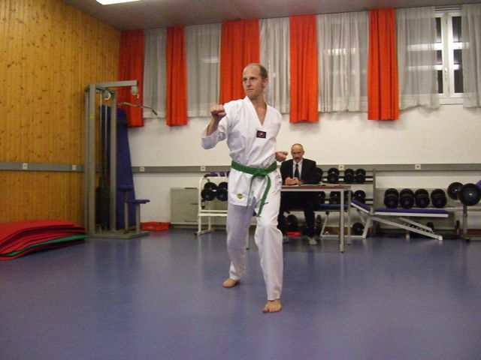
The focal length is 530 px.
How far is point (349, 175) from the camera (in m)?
7.575
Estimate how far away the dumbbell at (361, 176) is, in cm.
760.0
